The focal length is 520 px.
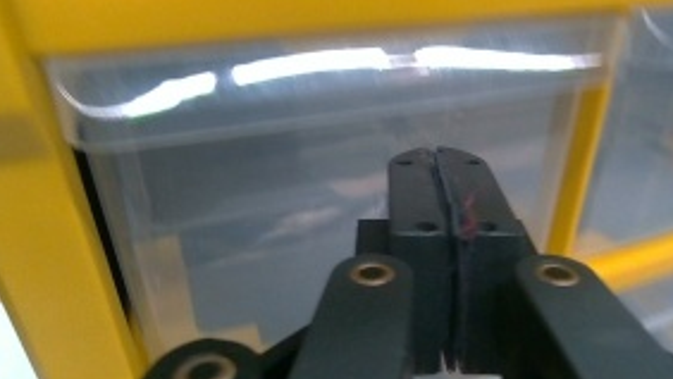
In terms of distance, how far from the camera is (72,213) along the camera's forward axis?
0.309 feet

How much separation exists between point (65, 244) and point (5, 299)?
1.6 cm

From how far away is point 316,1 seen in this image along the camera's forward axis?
0.291 feet

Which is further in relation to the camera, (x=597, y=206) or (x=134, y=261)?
(x=597, y=206)

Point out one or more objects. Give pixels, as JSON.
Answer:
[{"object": "clear drawer", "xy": [330, 194]}]

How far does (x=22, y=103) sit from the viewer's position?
0.081 m

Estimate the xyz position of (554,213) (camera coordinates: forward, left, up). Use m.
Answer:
(0.144, -0.063, -0.007)

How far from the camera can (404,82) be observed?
0.103m

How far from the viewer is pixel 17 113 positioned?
0.266 feet

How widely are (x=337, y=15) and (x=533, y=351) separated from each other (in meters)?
0.063

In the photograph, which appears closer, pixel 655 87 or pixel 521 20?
pixel 521 20

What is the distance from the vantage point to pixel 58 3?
78 mm

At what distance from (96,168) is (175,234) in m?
0.024

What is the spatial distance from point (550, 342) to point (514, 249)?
20 mm

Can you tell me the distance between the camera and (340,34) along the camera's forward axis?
0.308 ft

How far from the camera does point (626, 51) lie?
0.118 meters

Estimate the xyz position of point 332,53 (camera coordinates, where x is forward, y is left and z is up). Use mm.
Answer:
(96, 1, 25)
